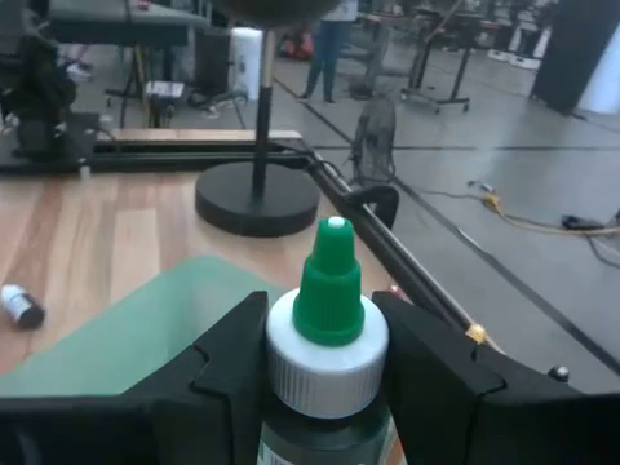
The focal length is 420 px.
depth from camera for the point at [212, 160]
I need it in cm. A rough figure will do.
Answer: 59 centimeters.
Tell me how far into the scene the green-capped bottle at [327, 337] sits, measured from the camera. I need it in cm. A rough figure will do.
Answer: 8 centimeters or so.
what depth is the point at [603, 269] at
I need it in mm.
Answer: I'd say 2171 millimeters.
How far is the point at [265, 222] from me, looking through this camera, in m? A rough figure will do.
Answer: I'd say 0.46 meters.
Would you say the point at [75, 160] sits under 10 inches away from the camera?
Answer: no
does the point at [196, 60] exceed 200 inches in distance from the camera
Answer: no
